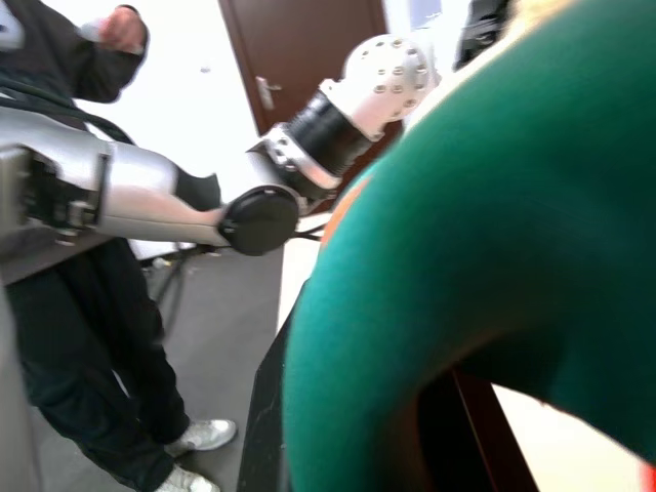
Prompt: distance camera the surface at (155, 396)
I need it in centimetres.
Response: 112.2

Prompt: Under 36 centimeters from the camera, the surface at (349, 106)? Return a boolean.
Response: True

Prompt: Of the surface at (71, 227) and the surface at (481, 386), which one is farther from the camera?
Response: surface at (71, 227)

